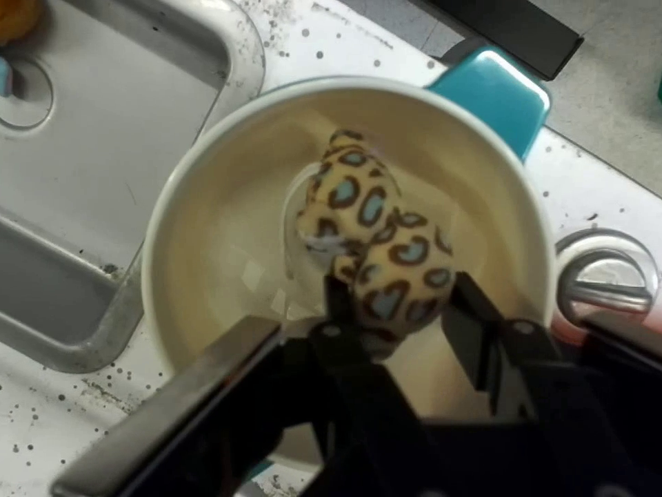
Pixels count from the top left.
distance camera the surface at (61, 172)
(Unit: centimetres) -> around 28.7 cm
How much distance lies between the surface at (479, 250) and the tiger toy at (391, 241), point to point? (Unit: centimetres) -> around 4.4 cm
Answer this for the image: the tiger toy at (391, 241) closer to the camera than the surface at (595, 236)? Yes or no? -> yes
